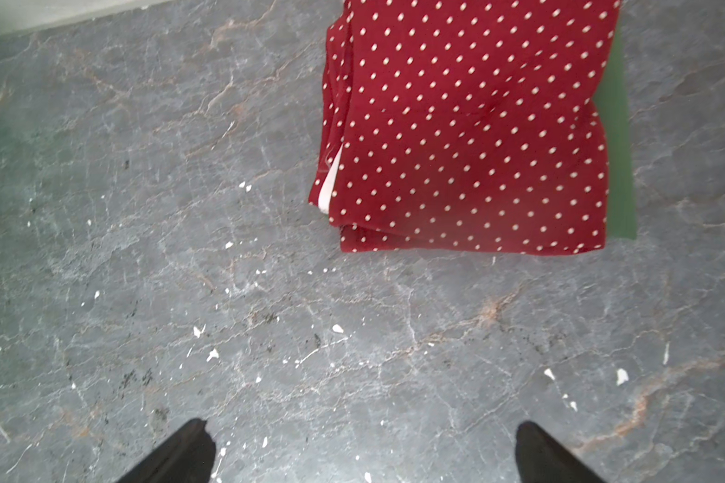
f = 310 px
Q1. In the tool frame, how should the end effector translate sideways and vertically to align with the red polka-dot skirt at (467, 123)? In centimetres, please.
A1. 6.6 cm to the right / 7.0 cm up

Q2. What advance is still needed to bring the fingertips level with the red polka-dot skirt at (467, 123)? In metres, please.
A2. 0.162 m

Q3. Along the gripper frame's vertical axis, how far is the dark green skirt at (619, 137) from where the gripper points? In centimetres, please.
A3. 5.7 cm up

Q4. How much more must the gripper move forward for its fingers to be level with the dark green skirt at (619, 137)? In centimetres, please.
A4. 19.5 cm

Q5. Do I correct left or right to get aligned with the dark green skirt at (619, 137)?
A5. right

